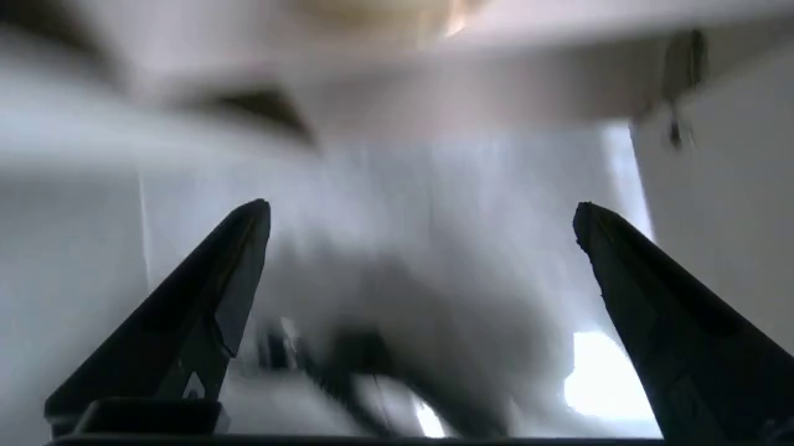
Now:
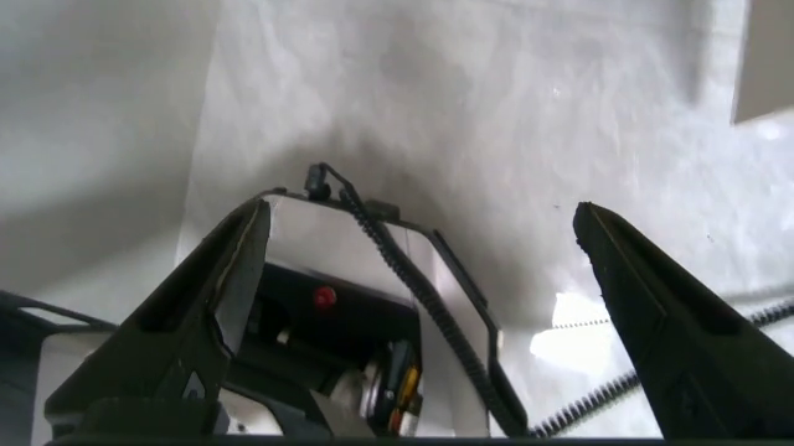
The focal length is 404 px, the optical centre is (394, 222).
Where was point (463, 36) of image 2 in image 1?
[397, 186]
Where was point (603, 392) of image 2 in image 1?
out of view
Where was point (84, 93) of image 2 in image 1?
[18, 371]
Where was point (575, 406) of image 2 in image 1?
out of view
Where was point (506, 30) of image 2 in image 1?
[439, 170]
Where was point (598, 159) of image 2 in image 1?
[574, 281]
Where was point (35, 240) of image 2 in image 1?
out of view
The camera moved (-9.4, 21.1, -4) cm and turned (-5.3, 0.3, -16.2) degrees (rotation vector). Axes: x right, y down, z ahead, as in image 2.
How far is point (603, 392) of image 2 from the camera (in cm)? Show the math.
In image 1: out of view, so can't triangulate
Estimated depth ≈ 66.6 cm
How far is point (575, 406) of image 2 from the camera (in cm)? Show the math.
In image 1: out of view, so can't triangulate
Estimated depth ≈ 70.3 cm
